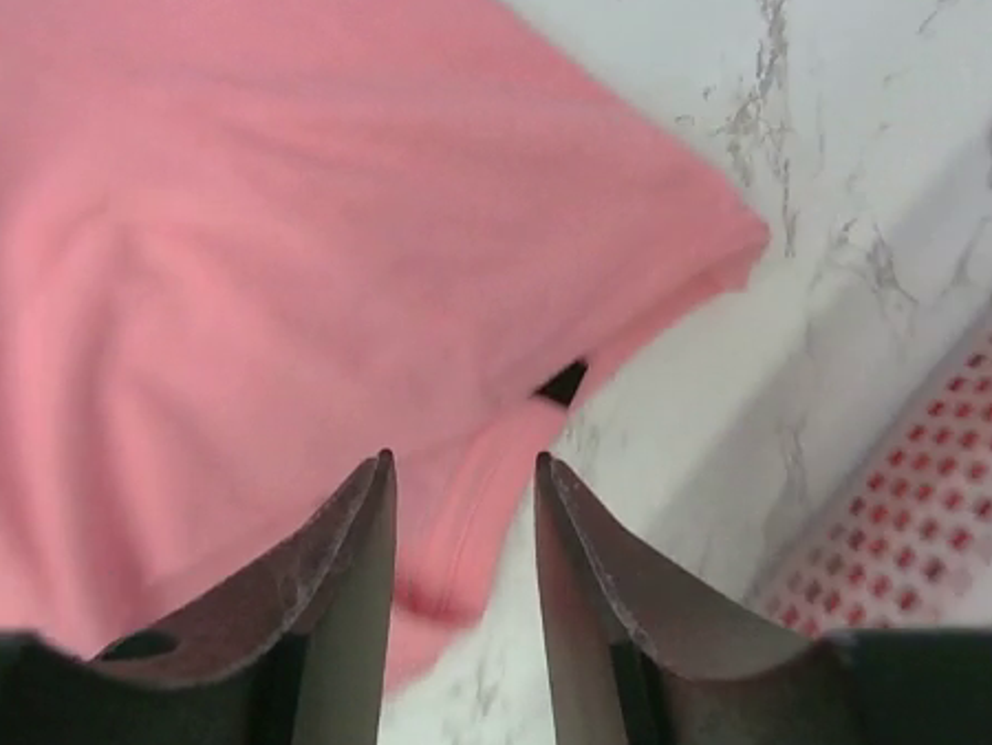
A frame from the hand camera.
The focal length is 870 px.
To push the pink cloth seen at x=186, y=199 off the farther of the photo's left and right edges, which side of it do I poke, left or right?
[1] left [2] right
1
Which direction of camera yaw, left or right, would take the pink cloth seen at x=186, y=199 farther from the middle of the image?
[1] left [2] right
2
